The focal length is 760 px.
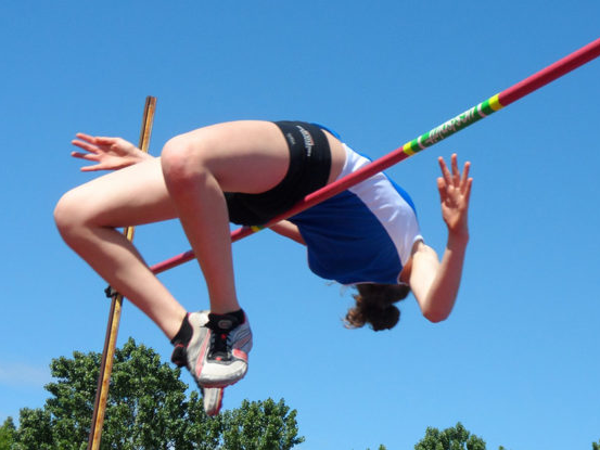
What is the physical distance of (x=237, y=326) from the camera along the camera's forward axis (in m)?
2.49

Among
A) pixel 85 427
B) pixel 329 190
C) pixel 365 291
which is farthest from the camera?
pixel 85 427

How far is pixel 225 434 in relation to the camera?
3348 cm

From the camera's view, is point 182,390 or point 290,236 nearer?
point 290,236

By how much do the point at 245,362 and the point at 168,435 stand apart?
33.1 metres

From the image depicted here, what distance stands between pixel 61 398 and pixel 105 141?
33800mm

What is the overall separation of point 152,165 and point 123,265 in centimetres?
38

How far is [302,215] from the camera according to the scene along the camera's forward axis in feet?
10.2

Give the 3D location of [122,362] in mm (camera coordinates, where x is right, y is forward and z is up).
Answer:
(-8200, 34868, -6351)

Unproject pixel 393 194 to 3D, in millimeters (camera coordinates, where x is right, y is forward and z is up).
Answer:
(387, 3132, 126)

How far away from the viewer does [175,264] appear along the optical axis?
3625mm

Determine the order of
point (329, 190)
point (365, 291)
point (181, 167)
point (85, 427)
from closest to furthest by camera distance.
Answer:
point (181, 167) → point (329, 190) → point (365, 291) → point (85, 427)

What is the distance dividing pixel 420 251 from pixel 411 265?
71 millimetres

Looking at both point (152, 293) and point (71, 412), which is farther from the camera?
point (71, 412)

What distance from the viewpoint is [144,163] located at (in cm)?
274

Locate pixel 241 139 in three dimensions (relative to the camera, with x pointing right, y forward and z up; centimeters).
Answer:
(-19, 243, 28)

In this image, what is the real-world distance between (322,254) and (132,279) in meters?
0.99

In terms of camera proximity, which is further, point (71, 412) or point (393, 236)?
point (71, 412)

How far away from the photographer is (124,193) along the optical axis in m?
2.54

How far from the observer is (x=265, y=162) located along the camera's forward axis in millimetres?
2502

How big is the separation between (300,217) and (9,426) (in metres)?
36.7

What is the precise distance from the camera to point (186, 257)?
11.7 ft

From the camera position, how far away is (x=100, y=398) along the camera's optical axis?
6454 mm
